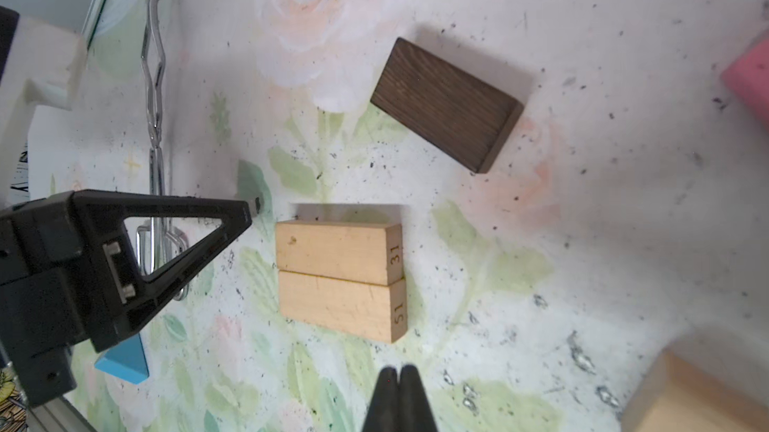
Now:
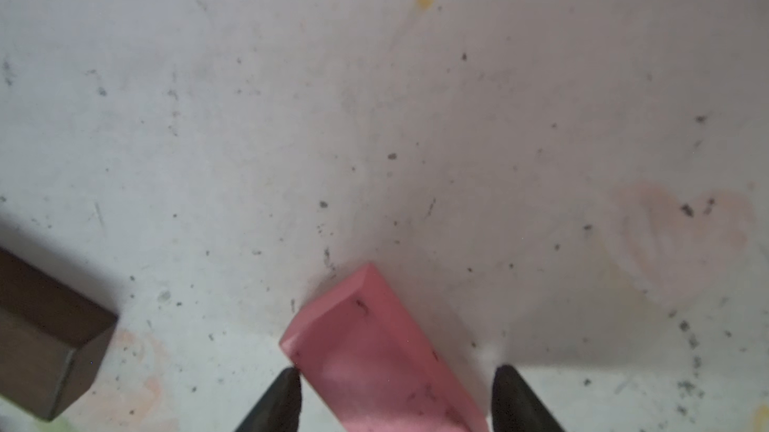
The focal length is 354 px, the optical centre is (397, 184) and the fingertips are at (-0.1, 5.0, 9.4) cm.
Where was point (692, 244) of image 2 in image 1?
out of view
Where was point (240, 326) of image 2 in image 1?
[645, 100]
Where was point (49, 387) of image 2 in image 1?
[486, 137]
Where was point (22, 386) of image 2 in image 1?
[465, 139]
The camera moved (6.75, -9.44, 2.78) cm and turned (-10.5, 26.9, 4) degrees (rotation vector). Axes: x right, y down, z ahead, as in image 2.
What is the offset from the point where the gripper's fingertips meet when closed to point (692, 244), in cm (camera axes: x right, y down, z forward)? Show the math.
In image 1: out of view, so can't triangulate
Estimated depth ≈ 9.2 cm
Right of the camera ≈ 7.7 cm
Down from the camera ≈ 1.4 cm
From the fingertips = (right, down, depth) - fingertips = (7.7, 1.4, 9.2) - (-0.1, 5.0, 9.4) = (7.8, -3.6, -0.2) cm
Between the fingers? no
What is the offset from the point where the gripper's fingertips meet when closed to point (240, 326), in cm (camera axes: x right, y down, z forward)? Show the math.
In image 1: (645, 100)
Lens distortion: small
With the camera's turn undone = (645, 100) rotated by (10.5, -26.9, -4) degrees = (447, 39)
Parallax in y = 39 - 326 = -287 px
Pixels from centre = 39 - 184 = -145 px
Depth = (focal length * move down - pixels from centre * move ahead) / parallax = (354 * (-9.44) - (-145) * 2.78) / (-287) = (-3341.76 - (-403.1)) / (-287) = -2938.66 / (-287) = 10.2 cm
Right of the camera ≈ -4.5 cm
Down from the camera ≈ 3.8 cm
From the fingertips = (right, down, depth) - fingertips = (-4.5, 3.8, 10.2) - (-0.1, 5.0, 9.4) = (-4.4, -1.2, 0.8) cm
Between the fingers? maybe
